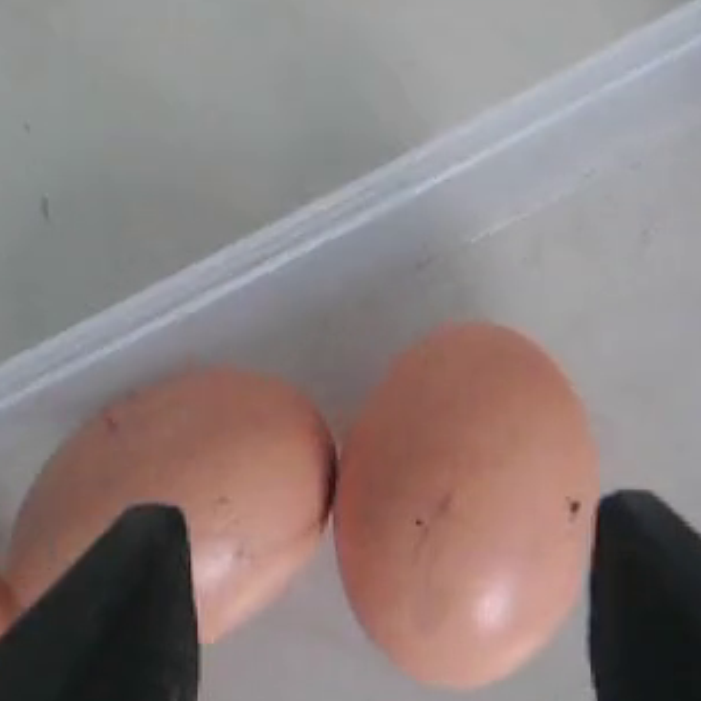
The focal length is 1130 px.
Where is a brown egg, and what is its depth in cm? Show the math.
Location: (467, 472)
Edges: (438, 686), (492, 324)
Apparent size = √((492 - 438)² + (686 - 324)²) = 366 px
Physical size ≈ 5.7 cm
Depth = focal length · physical size / apparent size = 1130 · 5.7 / 366 = 17.6 cm
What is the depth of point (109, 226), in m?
0.230
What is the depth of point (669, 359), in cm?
21.5
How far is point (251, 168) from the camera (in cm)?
22.8
